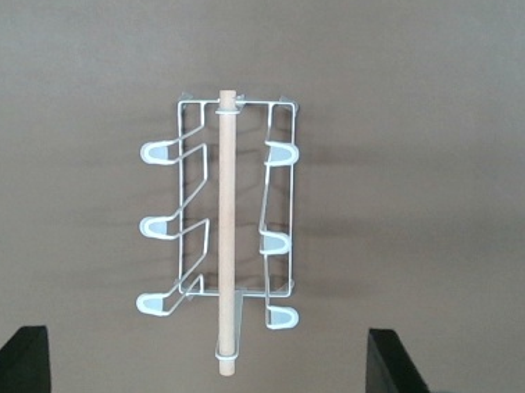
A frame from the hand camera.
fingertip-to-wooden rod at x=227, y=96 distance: 0.30 metres.
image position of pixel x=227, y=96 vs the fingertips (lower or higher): Higher.
